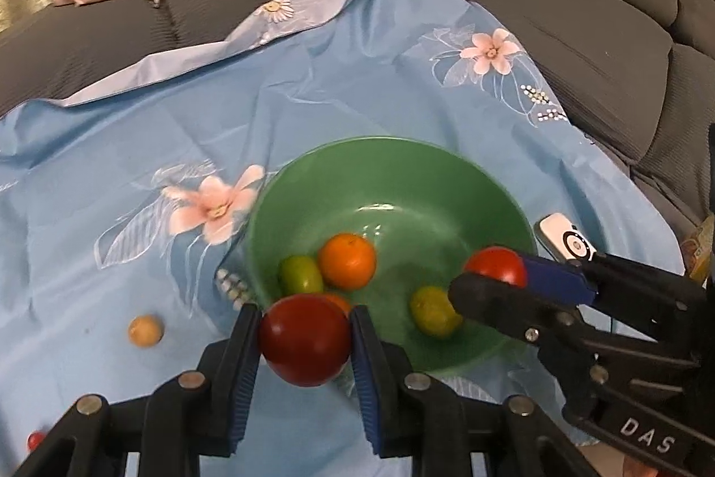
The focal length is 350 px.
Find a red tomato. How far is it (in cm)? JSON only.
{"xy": [303, 334], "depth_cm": 10.2}
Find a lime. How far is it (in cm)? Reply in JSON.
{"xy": [432, 311], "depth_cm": 23.5}
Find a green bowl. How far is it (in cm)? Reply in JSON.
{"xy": [422, 203], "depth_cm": 31.3}
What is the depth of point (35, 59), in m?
0.354
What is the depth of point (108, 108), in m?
0.448
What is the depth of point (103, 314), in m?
0.264
